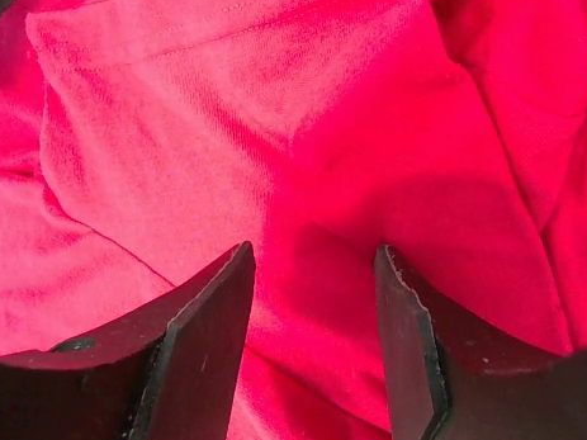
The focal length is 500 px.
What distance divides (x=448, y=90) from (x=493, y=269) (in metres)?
0.048

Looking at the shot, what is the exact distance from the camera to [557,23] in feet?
0.338

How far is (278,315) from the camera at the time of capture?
0.544ft

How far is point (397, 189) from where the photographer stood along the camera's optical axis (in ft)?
0.435

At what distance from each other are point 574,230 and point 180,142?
0.412 ft

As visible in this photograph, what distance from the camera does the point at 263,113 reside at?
5.73 inches

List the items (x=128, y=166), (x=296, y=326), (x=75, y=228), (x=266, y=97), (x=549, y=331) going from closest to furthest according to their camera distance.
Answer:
(x=549, y=331) < (x=266, y=97) < (x=296, y=326) < (x=128, y=166) < (x=75, y=228)

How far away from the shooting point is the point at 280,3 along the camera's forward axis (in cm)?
13.1

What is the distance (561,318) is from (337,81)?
8.3 centimetres

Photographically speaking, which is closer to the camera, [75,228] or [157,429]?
[157,429]

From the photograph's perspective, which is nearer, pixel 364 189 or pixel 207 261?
pixel 364 189

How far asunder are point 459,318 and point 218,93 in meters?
0.100

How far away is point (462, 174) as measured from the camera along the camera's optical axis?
4.83 inches

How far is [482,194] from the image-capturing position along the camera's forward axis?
122 mm

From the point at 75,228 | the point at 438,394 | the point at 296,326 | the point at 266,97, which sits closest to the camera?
the point at 438,394

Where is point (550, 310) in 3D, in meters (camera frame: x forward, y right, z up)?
(0.121, 0.065, -0.023)

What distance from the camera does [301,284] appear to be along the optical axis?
0.524ft

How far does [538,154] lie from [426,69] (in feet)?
0.110

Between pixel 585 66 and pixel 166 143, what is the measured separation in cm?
13.2

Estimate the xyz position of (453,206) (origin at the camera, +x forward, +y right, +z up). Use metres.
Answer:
(0.127, 0.042, 0.004)

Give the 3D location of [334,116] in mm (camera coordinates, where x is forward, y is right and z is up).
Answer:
(130, 11, 27)

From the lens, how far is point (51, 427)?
5.3cm

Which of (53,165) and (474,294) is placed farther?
(53,165)
